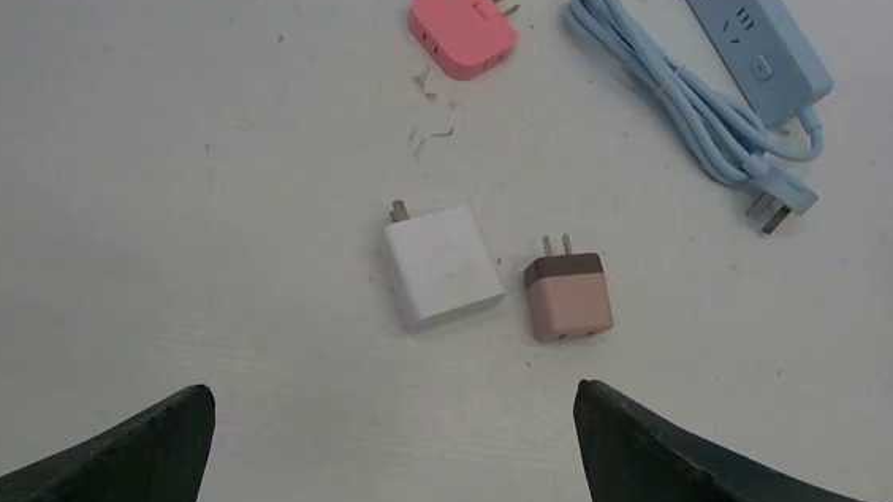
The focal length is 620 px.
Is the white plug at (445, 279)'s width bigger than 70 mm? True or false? false
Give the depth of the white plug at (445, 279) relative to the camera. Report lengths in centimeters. 32.5 cm
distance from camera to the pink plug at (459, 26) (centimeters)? 40.3 cm
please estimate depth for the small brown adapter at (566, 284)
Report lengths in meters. 0.342 m
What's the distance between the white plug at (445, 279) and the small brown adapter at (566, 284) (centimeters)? 6.9 cm
